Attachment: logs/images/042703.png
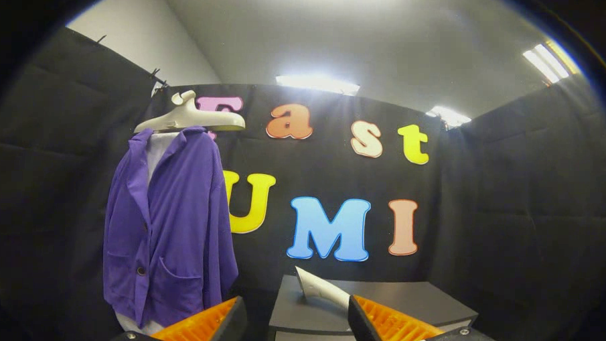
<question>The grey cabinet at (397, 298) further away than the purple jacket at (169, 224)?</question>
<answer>Yes.</answer>
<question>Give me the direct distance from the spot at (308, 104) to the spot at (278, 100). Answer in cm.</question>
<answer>15.8 cm.</answer>
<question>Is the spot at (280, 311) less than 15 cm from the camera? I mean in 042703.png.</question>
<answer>No.</answer>
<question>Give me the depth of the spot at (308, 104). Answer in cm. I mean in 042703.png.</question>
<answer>111.2 cm.</answer>
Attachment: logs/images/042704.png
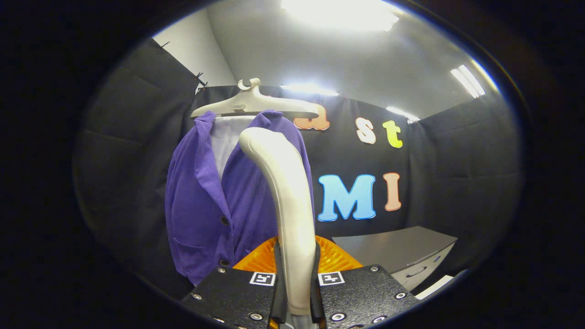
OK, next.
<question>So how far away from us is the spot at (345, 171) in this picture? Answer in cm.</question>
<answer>82.6 cm.</answer>
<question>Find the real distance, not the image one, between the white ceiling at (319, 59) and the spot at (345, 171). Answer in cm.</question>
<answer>214.0 cm.</answer>
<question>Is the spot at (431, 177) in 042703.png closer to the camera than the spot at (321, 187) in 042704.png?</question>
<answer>No.</answer>
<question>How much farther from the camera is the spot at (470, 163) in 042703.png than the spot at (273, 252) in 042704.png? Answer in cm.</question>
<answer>85.5 cm.</answer>
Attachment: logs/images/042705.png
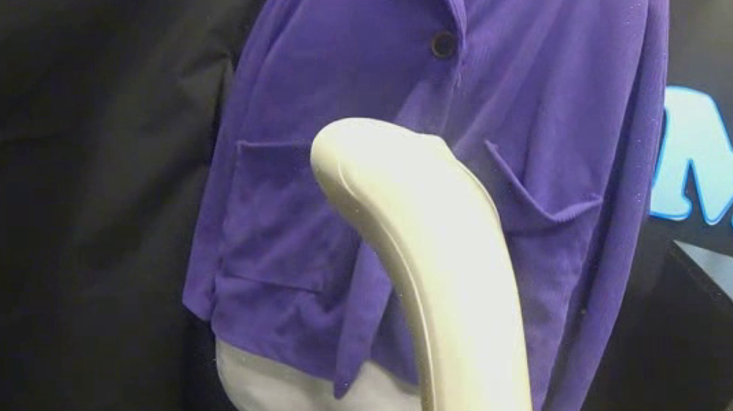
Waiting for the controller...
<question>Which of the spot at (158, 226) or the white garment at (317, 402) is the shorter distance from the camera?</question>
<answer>The white garment at (317, 402).</answer>
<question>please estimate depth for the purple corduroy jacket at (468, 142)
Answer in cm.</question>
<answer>31.1 cm.</answer>
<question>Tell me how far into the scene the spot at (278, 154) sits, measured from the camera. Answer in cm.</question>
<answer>38.5 cm.</answer>
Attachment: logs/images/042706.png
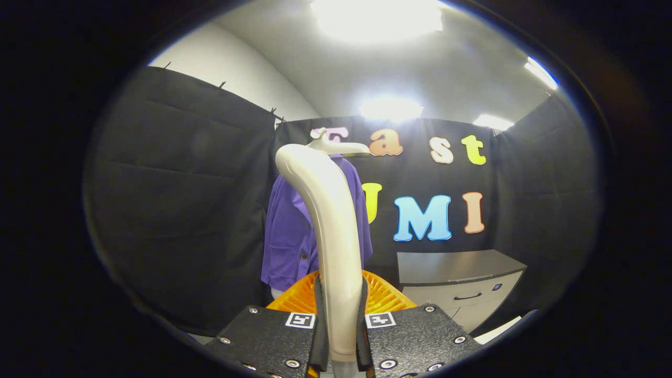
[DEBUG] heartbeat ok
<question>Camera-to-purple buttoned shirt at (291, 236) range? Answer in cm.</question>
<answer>56.2 cm.</answer>
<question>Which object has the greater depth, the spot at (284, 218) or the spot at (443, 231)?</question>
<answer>The spot at (443, 231).</answer>
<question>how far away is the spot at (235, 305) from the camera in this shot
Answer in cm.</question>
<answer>70.5 cm.</answer>
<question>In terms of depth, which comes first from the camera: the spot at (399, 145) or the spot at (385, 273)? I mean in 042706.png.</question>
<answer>The spot at (385, 273).</answer>
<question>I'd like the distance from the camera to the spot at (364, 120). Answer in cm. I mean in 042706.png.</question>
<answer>115.9 cm.</answer>
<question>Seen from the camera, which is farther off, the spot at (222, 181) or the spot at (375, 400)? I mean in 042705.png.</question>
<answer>The spot at (222, 181).</answer>
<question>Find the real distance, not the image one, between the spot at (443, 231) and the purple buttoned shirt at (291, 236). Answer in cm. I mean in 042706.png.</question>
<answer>83.1 cm.</answer>
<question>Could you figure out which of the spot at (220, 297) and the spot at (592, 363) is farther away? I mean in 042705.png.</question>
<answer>The spot at (220, 297).</answer>
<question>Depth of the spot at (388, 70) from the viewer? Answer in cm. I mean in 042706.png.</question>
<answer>168.7 cm.</answer>
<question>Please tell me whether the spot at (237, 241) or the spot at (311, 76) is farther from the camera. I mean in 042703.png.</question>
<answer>The spot at (311, 76).</answer>
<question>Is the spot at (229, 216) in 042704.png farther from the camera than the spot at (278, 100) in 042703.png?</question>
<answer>No.</answer>
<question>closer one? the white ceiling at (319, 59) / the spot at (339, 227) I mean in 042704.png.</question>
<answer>The spot at (339, 227).</answer>
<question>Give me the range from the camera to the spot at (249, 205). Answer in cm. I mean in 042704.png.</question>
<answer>25.9 cm.</answer>
